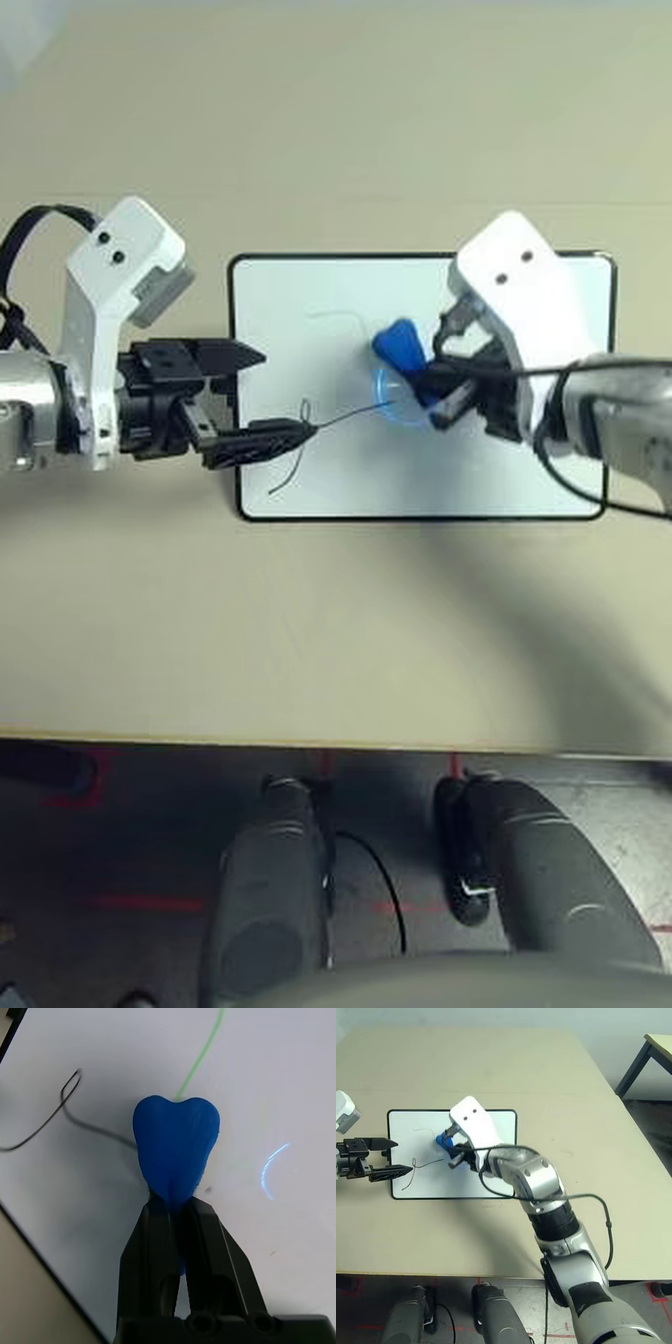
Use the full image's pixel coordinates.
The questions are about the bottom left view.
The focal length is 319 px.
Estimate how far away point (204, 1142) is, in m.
0.116
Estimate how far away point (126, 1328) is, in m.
0.065
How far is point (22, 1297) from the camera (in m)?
0.189
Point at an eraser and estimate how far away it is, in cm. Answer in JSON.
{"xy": [176, 1150], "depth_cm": 11.8}
